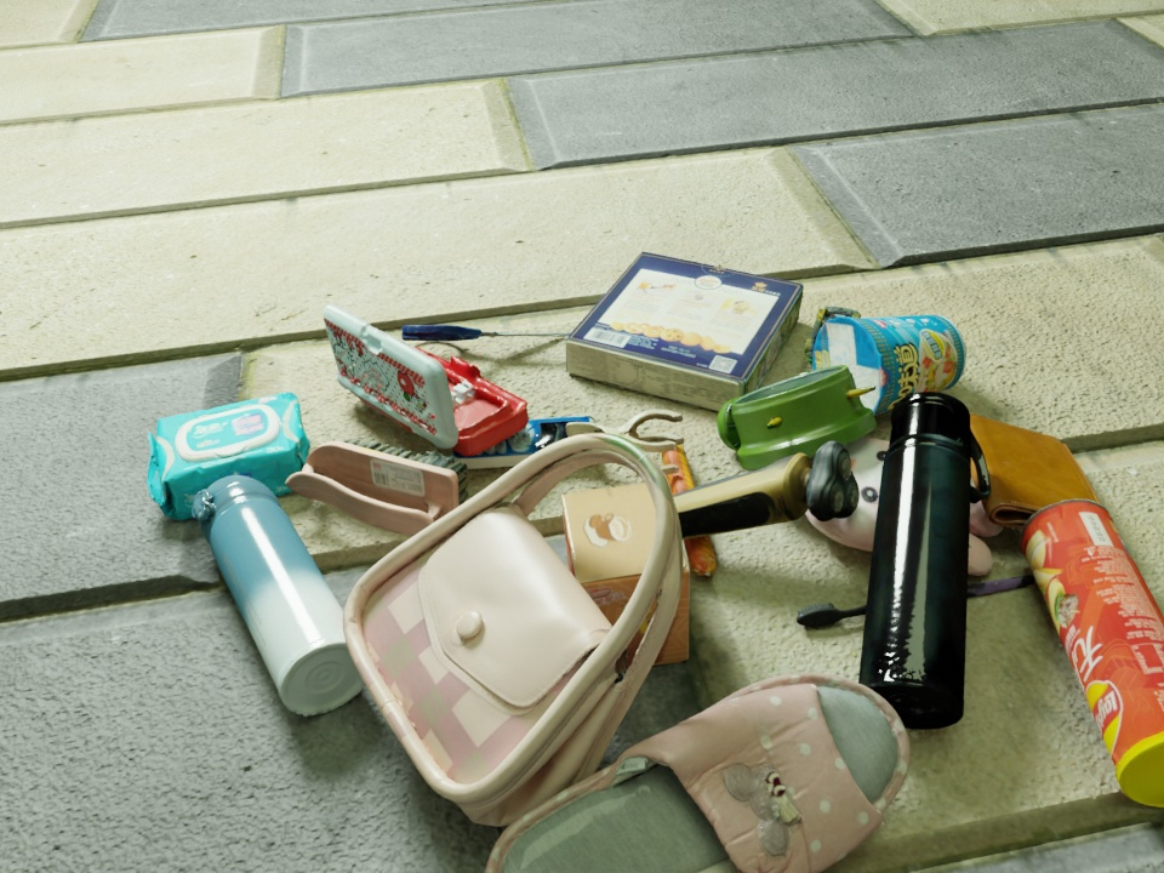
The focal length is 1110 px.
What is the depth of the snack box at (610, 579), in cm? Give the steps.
Edge pixels: (634, 483), (658, 665)
Actual size across the line of sight ≈ 13.1 cm
Size in the image = √((658 − 634)² + (665 − 483)²) = 184 px
Depth = focal length × actual size / size in the image = 1110 × 13.1 / 184 = 79.0 cm
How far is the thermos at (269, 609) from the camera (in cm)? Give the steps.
Edge pixels: (225, 476), (334, 709)
Actual size across the line of sight ≈ 18.9 cm
Size in the image = √((334 − 225)² + (709 − 476)²) = 257 px
Depth = focal length × actual size / size in the image = 1110 × 18.9 / 257 = 81.6 cm
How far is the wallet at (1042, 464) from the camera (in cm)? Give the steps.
Edge pixels: (982, 501), (1097, 500)
Actual size across the line of sight ≈ 9.2 cm
Size in the image = √((1097 − 982)² + (501 − 500)²) = 115 px
Depth = focal length × actual size / size in the image = 1110 × 9.2 / 115 = 88.8 cm
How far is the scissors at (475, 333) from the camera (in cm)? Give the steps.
Edge pixels: (401, 333), (566, 333)
Actual size across the line of sight ≈ 16.1 cm
Size in the image = 566 − 401 = 165 px
Depth = focal length × actual size / size in the image = 1110 × 16.1 / 165 = 108.3 cm
